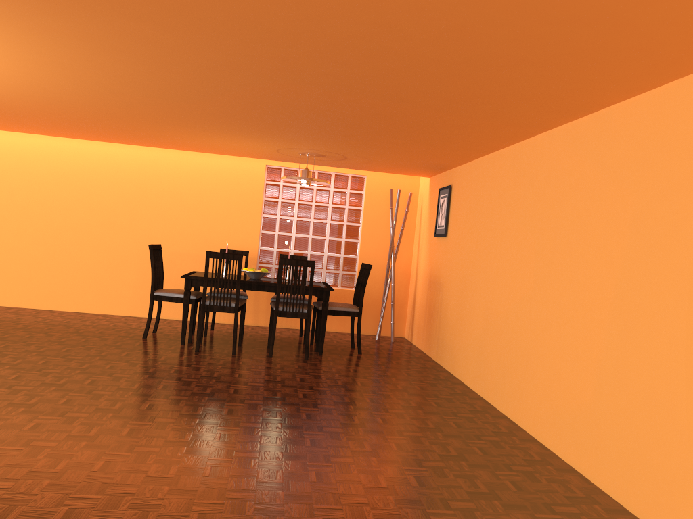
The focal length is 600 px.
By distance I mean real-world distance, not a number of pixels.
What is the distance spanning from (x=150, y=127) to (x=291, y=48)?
2595mm

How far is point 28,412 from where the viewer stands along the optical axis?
9.49 feet

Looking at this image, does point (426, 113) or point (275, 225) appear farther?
point (275, 225)

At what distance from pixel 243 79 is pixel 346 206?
11.7 ft

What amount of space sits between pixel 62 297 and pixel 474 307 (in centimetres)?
422

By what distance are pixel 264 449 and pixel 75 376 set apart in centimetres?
159

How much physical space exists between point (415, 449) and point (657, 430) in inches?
42.5

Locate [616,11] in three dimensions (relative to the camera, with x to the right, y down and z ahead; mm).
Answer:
(799, -735, 1779)

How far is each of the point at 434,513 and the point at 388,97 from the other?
1.95 metres

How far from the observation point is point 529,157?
3.68 metres

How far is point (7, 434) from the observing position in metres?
2.58

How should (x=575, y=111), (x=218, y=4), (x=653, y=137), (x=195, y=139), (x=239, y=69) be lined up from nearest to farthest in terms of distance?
(x=218, y=4)
(x=653, y=137)
(x=239, y=69)
(x=575, y=111)
(x=195, y=139)

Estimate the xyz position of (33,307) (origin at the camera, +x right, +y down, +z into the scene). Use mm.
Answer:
(-3193, 487, 6122)

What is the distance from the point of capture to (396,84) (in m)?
2.79

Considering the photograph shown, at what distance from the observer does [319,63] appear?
8.45 feet

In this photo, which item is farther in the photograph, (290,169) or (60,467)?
(290,169)

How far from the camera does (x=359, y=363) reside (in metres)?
4.86

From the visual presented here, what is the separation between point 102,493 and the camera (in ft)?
6.90

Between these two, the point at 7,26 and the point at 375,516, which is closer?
the point at 375,516

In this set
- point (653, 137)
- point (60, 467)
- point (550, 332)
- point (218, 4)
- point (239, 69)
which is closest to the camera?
point (218, 4)

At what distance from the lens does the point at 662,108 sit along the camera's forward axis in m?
2.41

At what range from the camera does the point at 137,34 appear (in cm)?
242

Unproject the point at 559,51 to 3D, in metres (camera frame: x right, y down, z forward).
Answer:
(0.76, -0.75, 2.15)
